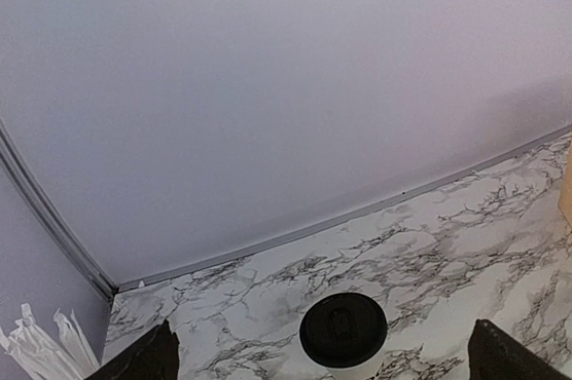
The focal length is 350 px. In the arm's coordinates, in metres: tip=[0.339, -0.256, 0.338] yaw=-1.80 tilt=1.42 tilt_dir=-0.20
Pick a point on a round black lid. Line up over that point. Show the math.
Round black lid: at (344, 329)
Going straight down, the gripper lands: below the image
Offset right in the image ≈ -0.025 m
Offset up in the image ≈ 0.128 m
Image right, in the arm's axes = (cos(yaw), sin(yaw)) = (cos(-1.80), sin(-1.80)) = (-0.227, -0.974)
Image up, in the arm's axes = (-sin(yaw), cos(yaw)) = (0.974, -0.227)
Move = offset right × image right + offset up × image up = -0.025 × (-0.227, -0.974) + 0.128 × (0.974, -0.227) = (0.130, -0.005) m
Goal = tip + move = (0.339, -0.256) + (0.130, -0.005) = (0.469, -0.261) m
Length of the move = √(0.130² + (-0.005)²) = 0.130 m
Lined up before the move (within 0.02 m)? 0.130 ≥ 0.02, so no
